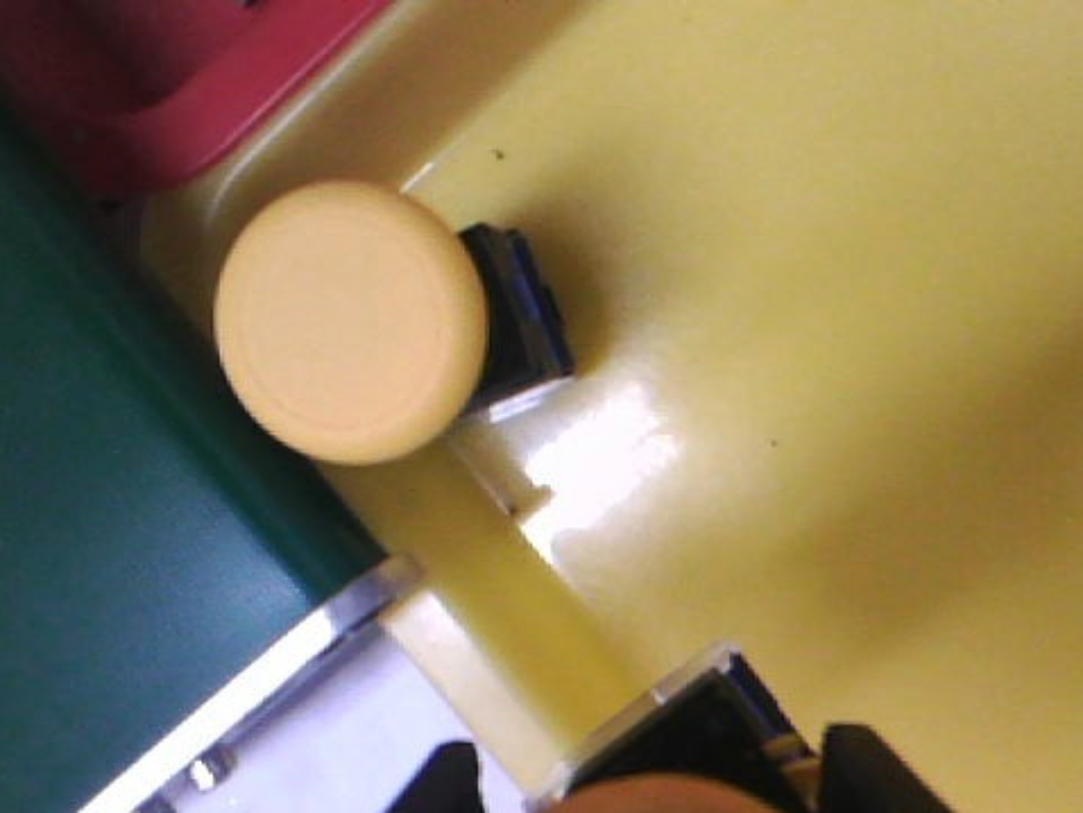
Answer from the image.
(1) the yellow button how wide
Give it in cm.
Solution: Roughly 4 cm
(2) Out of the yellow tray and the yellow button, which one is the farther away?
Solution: The yellow tray
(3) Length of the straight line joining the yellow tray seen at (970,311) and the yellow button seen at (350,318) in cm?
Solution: Roughly 13 cm
